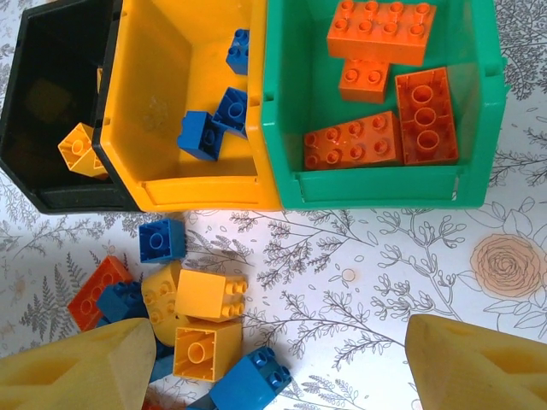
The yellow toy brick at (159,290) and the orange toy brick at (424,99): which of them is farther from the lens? the yellow toy brick
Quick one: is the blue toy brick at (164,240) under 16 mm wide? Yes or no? no
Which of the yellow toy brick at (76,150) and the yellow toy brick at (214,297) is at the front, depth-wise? the yellow toy brick at (214,297)
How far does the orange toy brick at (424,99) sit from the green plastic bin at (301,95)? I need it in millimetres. 83 mm
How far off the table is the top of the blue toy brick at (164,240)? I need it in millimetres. 23 mm
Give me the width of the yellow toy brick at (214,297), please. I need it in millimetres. 32 mm
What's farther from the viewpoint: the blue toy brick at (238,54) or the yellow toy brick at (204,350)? the blue toy brick
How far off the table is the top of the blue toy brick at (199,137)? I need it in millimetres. 36 mm
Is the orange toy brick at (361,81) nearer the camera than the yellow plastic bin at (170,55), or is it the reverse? the orange toy brick
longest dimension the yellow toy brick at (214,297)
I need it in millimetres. 51 mm
